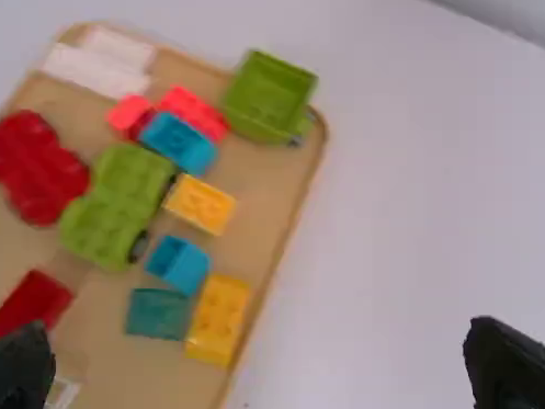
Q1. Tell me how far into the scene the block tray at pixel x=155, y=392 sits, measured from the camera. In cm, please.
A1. About 30 centimeters from the camera.

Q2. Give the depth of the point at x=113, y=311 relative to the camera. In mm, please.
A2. Estimated at 318 millimeters.

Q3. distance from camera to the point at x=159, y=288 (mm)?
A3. About 326 millimeters.

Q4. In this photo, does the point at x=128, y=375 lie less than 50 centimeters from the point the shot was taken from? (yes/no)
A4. Yes.

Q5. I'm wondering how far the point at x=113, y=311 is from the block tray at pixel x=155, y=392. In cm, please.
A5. Estimated: 6 centimeters.

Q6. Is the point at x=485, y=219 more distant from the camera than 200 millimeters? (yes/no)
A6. Yes.

